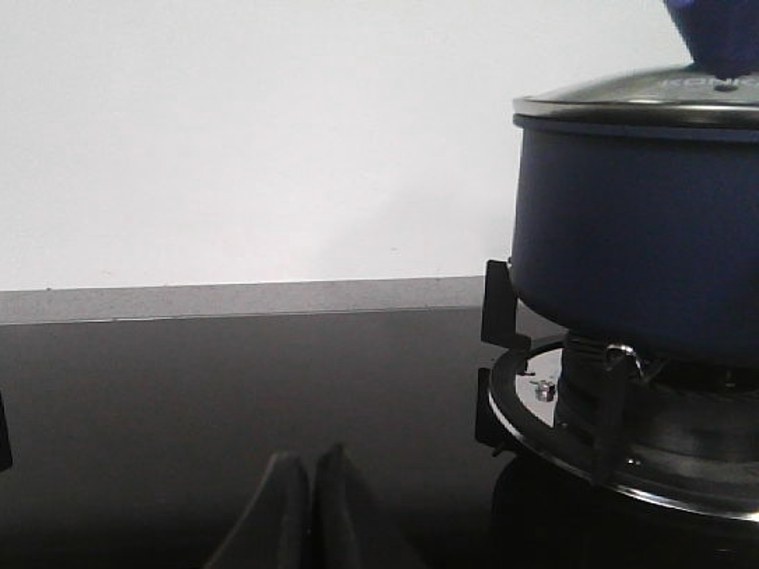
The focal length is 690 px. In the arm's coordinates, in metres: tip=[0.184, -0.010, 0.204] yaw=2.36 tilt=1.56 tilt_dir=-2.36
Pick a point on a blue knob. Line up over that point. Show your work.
Blue knob: pixel (717, 34)
Where the gripper would land: below the picture
Gap right in the picture ≈ 0.164 m
Gap up in the picture ≈ 0.191 m
Picture right, in the arm's axes = (cos(yaw), sin(yaw)) = (cos(2.36), sin(2.36)) = (-0.710, 0.704)
Picture up, in the arm's axes = (-sin(yaw), cos(yaw)) = (-0.704, -0.710)
Move = gap right × picture right + gap up × picture up = 0.164 × (-0.710, 0.704) + 0.191 × (-0.704, -0.710) = (-0.251, -0.020) m
Target = tip + move = (0.184, -0.010) + (-0.251, -0.020) = (-0.067, -0.030) m
Length of the move = √((-0.251)² + (-0.020)²) = 0.252 m
Lined up before the move (within 0.02 m)? 0.252 ≥ 0.02, so no
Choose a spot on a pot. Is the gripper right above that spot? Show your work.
Pot: pixel (640, 238)
Where the gripper would land: below the picture
Gap right in the picture ≈ 0.121 m
Gap up in the picture ≈ 0.143 m
Picture right, in the arm's axes = (cos(yaw), sin(yaw)) = (cos(2.36), sin(2.36)) = (-0.710, 0.704)
Picture up, in the arm's axes = (-sin(yaw), cos(yaw)) = (-0.704, -0.710)
Move = gap right × picture right + gap up × picture up = 0.121 × (-0.710, 0.704) + 0.143 × (-0.704, -0.710) = (-0.187, -0.016) m
Target = tip + move = (0.184, -0.010) + (-0.187, -0.016) = (-0.003, -0.026) m
Length of the move = √((-0.187)² + (-0.016)²) = 0.188 m
Lined up (within 0.02 m)? 0.188 ≥ 0.02, so no
